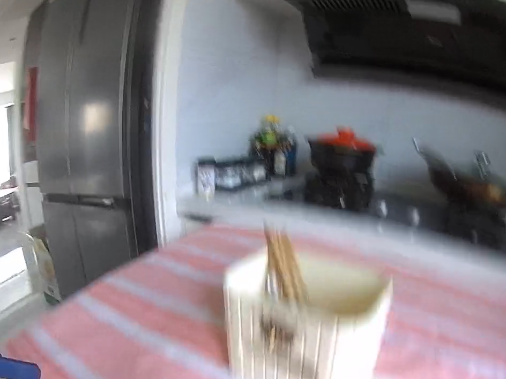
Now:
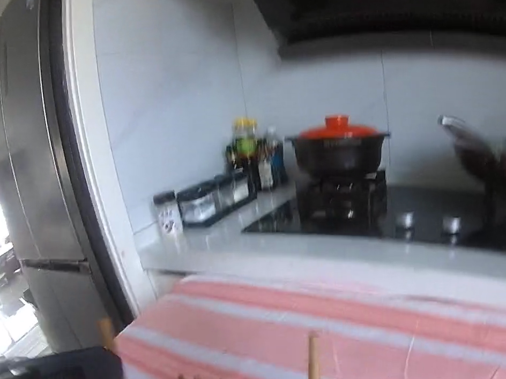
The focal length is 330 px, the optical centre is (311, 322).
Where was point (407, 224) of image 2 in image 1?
[381, 210]
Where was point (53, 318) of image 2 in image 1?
[62, 252]
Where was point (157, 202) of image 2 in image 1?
[200, 163]
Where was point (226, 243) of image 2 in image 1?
[245, 204]
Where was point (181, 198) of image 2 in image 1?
[218, 165]
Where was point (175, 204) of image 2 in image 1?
[213, 168]
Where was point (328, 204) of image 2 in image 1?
[327, 194]
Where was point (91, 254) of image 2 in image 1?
[136, 192]
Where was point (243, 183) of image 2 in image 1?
[262, 167]
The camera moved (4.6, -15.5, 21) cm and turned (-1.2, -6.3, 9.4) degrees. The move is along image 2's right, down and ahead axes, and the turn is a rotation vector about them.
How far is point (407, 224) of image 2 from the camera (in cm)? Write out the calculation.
Match in image 1: (381, 210)
Lens distortion: too large to triangulate
Estimated depth ≈ 56.4 cm
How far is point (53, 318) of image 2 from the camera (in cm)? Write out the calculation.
Match in image 1: (62, 252)
Lens distortion: too large to triangulate
Estimated depth ≈ 111.5 cm
